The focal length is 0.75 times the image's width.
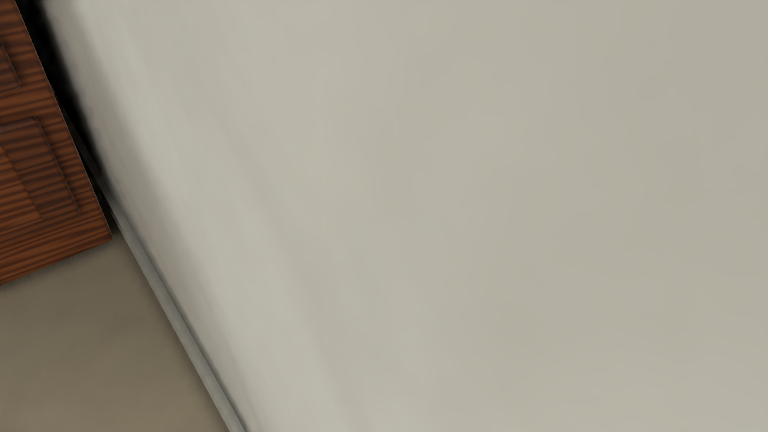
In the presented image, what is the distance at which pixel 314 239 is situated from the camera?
39.2 cm

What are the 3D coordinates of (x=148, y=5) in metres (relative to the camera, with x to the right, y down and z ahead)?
(-0.205, -0.183, 0.502)

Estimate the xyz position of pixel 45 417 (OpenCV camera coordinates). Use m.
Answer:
(-0.759, 0.452, 1.294)

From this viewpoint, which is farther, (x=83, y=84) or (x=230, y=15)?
(x=83, y=84)

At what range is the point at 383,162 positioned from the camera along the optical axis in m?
0.27

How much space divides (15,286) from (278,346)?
3.948ft

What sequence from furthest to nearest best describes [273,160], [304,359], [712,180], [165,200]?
[165,200] → [304,359] → [273,160] → [712,180]

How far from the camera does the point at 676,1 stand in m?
0.13

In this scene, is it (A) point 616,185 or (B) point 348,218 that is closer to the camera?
(A) point 616,185

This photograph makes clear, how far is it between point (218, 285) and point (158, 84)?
11.92 inches

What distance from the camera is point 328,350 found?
1.554 feet

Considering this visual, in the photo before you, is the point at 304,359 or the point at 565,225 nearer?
the point at 565,225

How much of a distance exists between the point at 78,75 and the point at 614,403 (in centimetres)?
123.3

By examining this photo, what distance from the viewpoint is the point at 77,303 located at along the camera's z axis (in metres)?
1.48

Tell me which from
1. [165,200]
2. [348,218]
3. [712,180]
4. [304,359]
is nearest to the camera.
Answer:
[712,180]

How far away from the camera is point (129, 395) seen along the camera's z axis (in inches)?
52.97

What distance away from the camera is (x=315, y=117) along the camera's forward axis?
312mm

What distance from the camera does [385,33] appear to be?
0.743 ft

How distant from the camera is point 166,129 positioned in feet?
2.15

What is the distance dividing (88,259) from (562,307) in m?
1.61

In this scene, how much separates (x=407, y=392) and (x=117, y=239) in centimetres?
146.7

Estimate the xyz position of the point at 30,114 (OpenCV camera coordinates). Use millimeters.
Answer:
(-747, -214, 1220)

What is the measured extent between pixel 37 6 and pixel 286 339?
1126 millimetres
